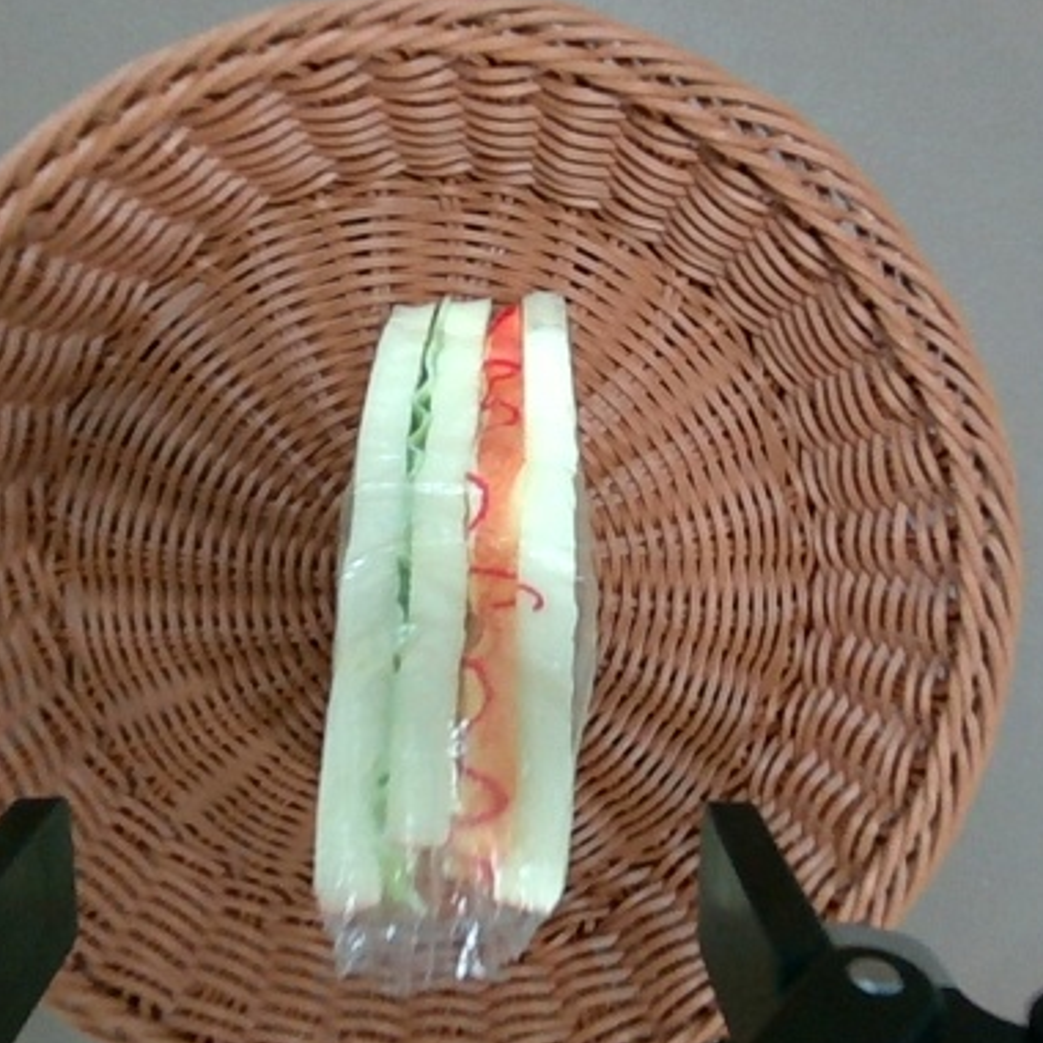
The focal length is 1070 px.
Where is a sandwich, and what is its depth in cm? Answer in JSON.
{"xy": [462, 627], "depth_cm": 21.8}
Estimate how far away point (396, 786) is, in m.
0.198
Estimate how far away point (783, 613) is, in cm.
30.4
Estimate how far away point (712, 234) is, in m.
0.273
